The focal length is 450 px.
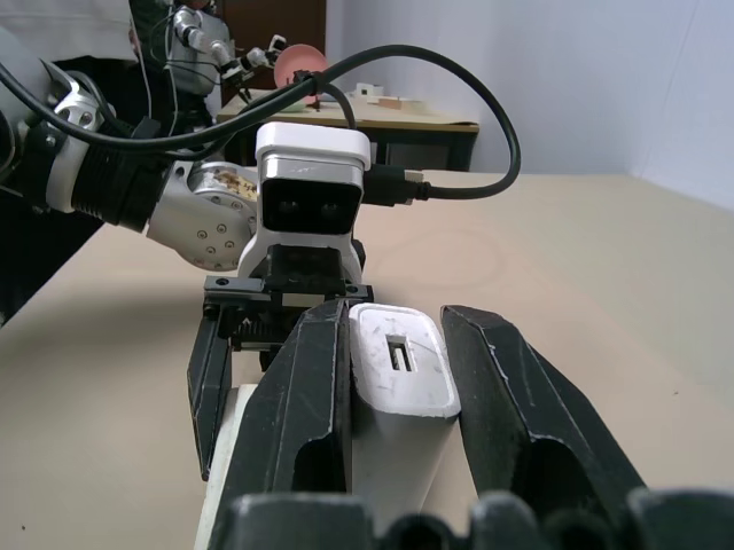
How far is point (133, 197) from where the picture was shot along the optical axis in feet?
0.818

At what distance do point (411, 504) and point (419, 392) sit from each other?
0.033 metres

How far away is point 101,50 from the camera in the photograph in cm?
81.6

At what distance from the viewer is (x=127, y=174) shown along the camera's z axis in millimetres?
244

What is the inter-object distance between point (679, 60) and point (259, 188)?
787mm

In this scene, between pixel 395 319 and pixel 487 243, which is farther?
pixel 487 243

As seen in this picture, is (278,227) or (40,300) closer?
(278,227)

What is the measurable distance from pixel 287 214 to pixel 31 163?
144mm

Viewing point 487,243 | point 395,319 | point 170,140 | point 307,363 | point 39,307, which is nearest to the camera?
point 307,363

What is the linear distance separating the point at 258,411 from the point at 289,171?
134 mm

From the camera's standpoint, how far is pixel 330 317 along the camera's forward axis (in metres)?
0.087

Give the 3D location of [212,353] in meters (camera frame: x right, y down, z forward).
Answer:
(-0.062, 0.033, 0.188)

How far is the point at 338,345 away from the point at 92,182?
22.5cm

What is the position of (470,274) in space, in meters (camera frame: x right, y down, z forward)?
(0.091, 0.000, 0.378)

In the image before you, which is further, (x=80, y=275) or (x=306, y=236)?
(x=80, y=275)

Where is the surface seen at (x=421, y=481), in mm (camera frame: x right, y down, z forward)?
(13, 45, 98)

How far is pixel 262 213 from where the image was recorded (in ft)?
0.645

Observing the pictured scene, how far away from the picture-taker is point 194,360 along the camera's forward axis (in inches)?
7.24

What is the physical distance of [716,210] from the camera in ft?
2.120

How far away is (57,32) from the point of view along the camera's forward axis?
2.457 ft

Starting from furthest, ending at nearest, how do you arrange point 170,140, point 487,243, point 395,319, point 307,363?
point 487,243 → point 170,140 → point 395,319 → point 307,363

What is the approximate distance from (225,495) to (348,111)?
0.739 feet

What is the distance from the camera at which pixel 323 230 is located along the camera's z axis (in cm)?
20.7
